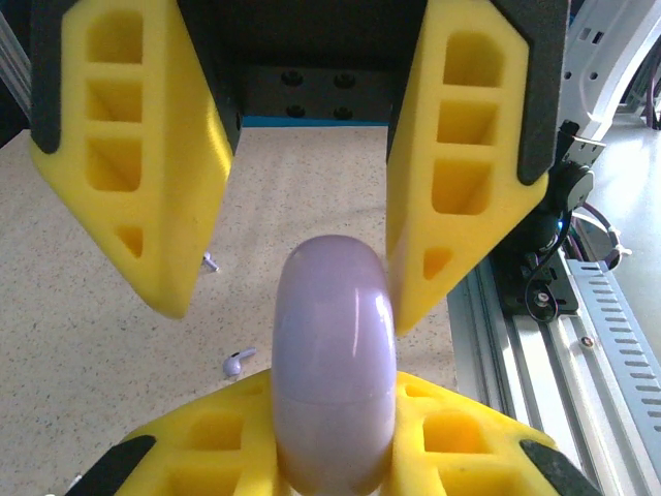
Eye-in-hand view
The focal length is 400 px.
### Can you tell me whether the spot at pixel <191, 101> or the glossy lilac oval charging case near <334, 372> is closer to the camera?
the glossy lilac oval charging case near <334, 372>

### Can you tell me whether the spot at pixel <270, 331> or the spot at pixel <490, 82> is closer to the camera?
the spot at pixel <490, 82>

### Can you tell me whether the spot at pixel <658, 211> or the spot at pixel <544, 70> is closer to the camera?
the spot at pixel <544, 70>

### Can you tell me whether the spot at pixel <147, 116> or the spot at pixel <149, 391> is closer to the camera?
the spot at pixel <147, 116>

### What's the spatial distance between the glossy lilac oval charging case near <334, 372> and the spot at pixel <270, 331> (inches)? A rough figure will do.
approximately 14 inches

